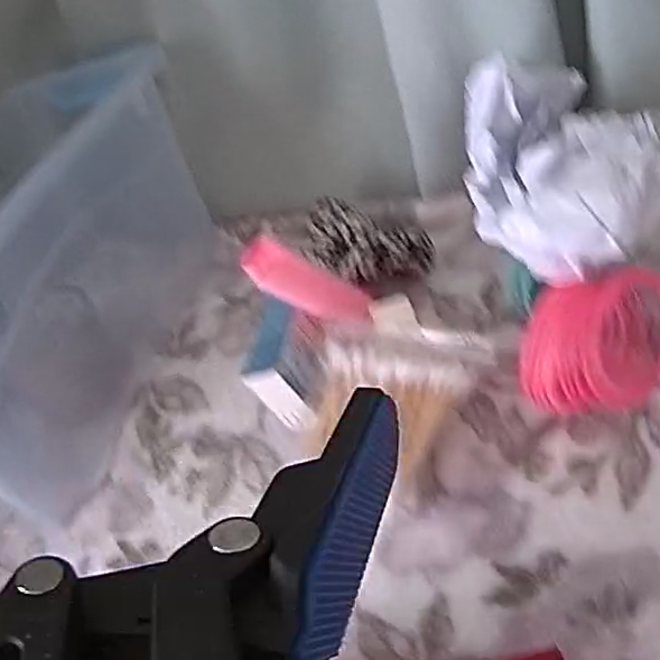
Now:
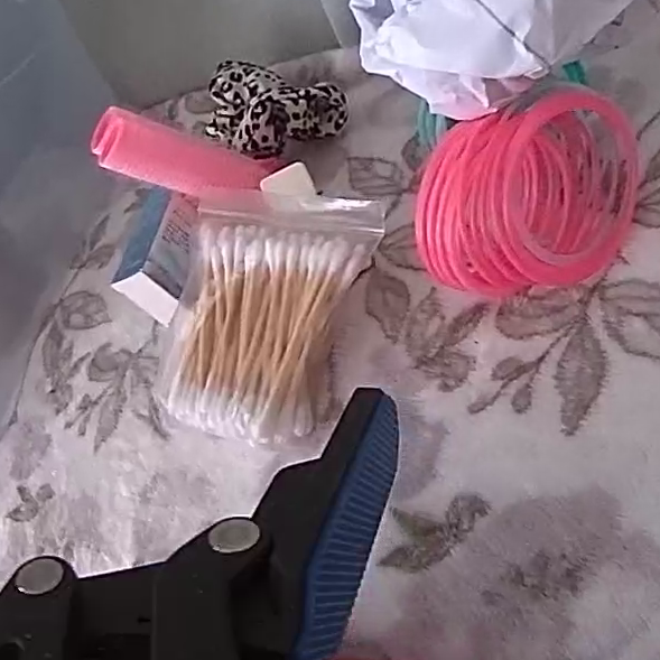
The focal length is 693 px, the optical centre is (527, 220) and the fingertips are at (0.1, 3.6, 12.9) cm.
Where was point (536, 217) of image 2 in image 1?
[608, 359]
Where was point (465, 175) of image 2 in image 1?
[562, 328]
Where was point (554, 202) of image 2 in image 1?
[619, 348]
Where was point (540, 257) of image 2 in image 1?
[610, 387]
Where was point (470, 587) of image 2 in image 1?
[555, 615]
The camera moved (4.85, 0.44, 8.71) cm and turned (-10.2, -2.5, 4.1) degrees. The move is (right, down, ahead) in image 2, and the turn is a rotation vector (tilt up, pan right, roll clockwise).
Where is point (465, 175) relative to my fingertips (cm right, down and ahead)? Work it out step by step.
Match in image 1: (562, 328)
Lens distortion: small
Corrected for the turn = (562, 328) rotated by (10.2, 2.5, -4.1) degrees = (595, 200)
Disparity in x = 595 - 465 = 130 px
Pixels from centre = 595 - 527 = 68 px
Depth = (focal length * move right - pixels from centre * move ahead) / disparity = (693 * 4.85 - 68 * 8.71) / 130 = (3361.05 - 592.28) / 130 = 2768.77 / 130 = 21.3 cm
Right of the camera = (x - centre x) * depth / focal length = (465 - 527) * 21.3 / 693 = -1.9 cm
Down from the camera = (y - centre y) * depth / focal length = (175 - 220) * 21.3 / 693 = -1.4 cm
Offset = (right, down, depth) - fingertips = (-1.9, -1.4, 21.3) - (0.1, 3.6, 12.9) = (-2.0, -5.0, 8.4) cm
Between the fingers? no
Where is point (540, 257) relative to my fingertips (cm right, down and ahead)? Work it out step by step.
Match in image 1: (610, 387)
Lens distortion: small
Corrected for the turn = (610, 387) rotated by (10.2, 2.5, -4.1) degrees = (646, 254)
Disparity in x = 646 - 540 = 106 px
Pixels from centre = 646 - 527 = 119 px
Depth = (focal length * move right - pixels from centre * move ahead) / disparity = (693 * 4.85 - 119 * 8.71) / 106 = (3361.05 - 1036.49) / 106 = 2324.56 / 106 = 21.9 cm
Right of the camera = (x - centre x) * depth / focal length = (540 - 527) * 21.9 / 693 = 0.4 cm
Down from the camera = (y - centre y) * depth / focal length = (257 - 220) * 21.9 / 693 = 1.2 cm
Offset = (right, down, depth) - fingertips = (0.4, 1.2, 21.9) - (0.1, 3.6, 12.9) = (0.3, -2.4, 9.0) cm
Between the fingers? no
